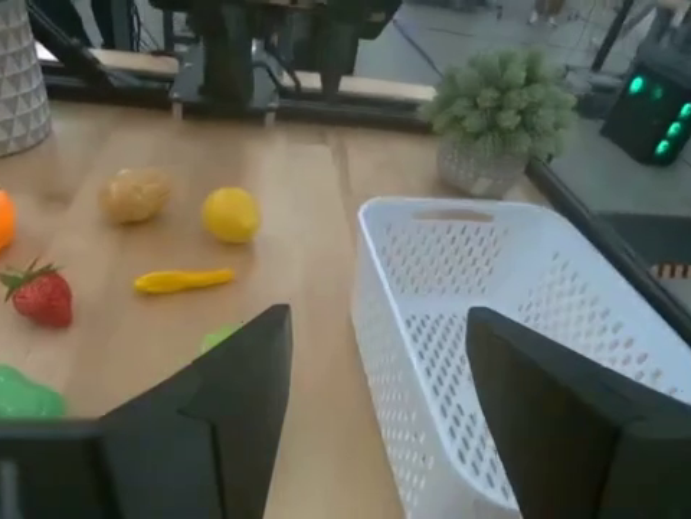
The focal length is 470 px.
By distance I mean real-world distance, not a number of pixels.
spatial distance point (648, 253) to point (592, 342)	2.27 m
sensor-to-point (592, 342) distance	0.30 m
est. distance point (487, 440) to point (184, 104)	0.47 m
